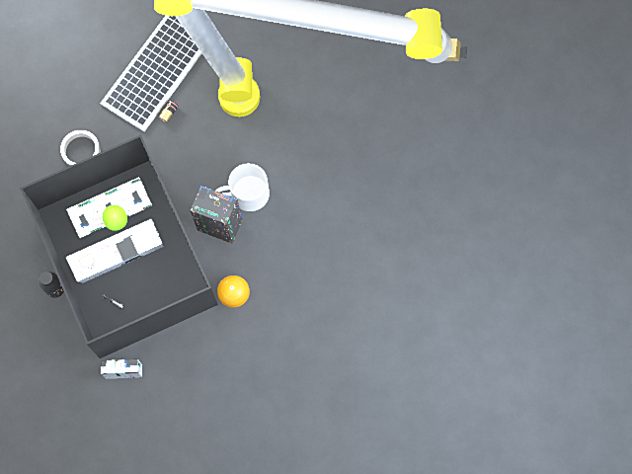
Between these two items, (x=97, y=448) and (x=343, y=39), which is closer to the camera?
(x=97, y=448)

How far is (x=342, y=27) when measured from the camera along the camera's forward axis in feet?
9.412

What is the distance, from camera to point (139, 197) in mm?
3247

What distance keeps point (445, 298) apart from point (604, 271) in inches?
14.91

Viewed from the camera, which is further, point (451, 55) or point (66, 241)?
point (66, 241)

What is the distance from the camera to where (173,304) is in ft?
10.097

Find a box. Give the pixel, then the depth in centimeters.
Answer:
(216,214), 313.3 centimeters

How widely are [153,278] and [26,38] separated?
0.703m

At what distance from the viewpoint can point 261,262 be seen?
10.747ft

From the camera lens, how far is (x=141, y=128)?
11.016 feet

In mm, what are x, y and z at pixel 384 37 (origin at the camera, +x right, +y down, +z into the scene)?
(143, -417, 2896)

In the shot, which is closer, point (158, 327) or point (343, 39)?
point (158, 327)

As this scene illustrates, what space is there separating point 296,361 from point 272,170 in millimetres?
470

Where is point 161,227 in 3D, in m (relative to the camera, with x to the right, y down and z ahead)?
(-0.367, -0.022, 3.300)

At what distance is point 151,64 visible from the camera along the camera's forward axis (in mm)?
3398

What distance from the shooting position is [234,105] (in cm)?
334.6

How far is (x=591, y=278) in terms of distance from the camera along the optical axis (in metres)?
3.248

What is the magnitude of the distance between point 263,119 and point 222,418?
730 millimetres
